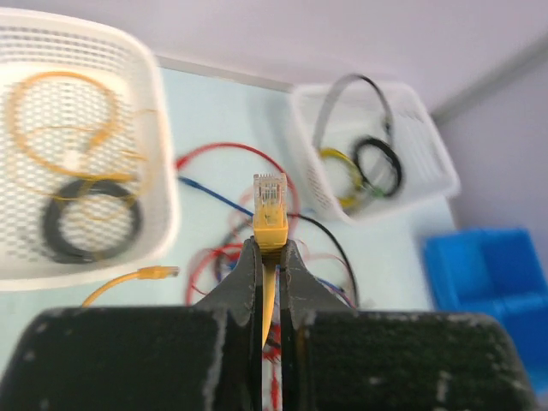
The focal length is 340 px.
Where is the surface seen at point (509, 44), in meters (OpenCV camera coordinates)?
(0.496, -0.349, 0.705)

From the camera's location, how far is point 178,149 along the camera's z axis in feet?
1.82

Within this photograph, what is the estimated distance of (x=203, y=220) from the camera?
20.98 inches

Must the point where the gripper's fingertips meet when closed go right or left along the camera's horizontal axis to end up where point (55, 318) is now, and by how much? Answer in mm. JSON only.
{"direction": "left", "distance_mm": 20}

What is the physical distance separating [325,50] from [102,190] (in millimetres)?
479

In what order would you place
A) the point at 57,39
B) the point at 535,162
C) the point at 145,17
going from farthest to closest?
the point at 535,162, the point at 145,17, the point at 57,39

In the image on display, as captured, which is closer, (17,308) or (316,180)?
(17,308)

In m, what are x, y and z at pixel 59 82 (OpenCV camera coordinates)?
(-0.326, -0.188, 0.496)

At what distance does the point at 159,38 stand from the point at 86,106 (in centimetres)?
17.6

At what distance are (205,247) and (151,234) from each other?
8.7cm

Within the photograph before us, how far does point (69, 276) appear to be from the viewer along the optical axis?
1.163 feet

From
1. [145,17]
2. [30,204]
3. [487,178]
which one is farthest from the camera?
[487,178]

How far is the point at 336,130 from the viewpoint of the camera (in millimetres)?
725

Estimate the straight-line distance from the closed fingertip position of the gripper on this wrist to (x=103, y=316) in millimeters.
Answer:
117

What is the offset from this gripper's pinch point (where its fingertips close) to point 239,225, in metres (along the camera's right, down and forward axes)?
(-0.061, 0.012, 0.407)

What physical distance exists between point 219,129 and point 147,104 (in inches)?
5.47

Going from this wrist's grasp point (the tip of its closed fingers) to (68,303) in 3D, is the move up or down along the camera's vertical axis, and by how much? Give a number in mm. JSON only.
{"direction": "down", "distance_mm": 103}

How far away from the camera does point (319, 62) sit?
2.243 ft

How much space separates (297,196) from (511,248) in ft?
1.75

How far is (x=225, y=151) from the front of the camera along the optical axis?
592mm

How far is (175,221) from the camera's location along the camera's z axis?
42.5 centimetres

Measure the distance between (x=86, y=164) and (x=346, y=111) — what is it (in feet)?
1.65

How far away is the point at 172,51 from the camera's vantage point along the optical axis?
1.974ft

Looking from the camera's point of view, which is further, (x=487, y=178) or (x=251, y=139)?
(x=487, y=178)

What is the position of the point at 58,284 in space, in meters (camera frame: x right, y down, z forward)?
(-0.229, 0.081, 0.347)

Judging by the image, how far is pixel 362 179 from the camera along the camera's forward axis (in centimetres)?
69.5

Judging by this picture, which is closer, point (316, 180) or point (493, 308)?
point (316, 180)
